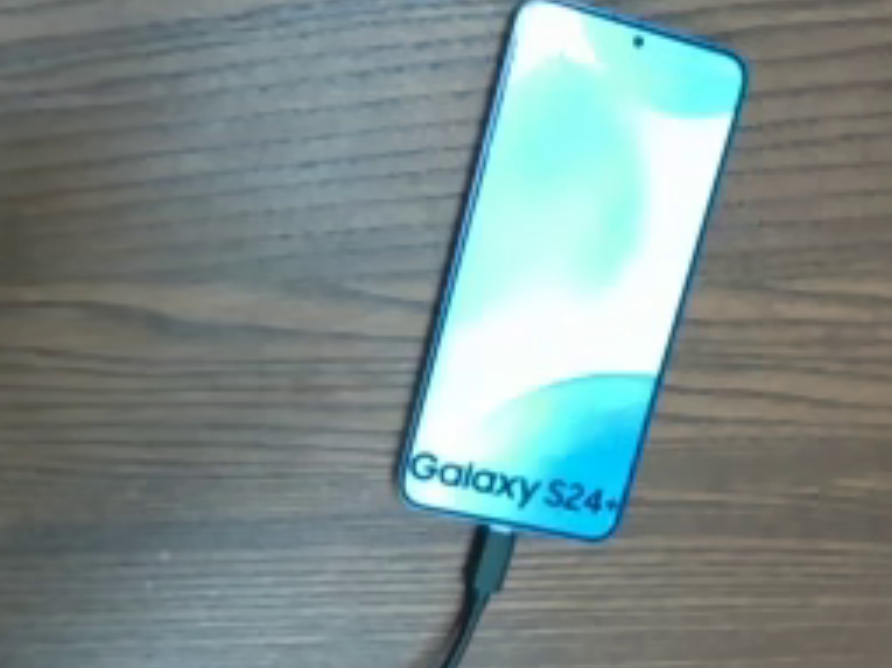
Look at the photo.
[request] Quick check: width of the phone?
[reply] ~7.4 centimetres.
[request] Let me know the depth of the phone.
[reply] ~34.0 centimetres.
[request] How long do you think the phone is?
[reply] ~15.8 centimetres.
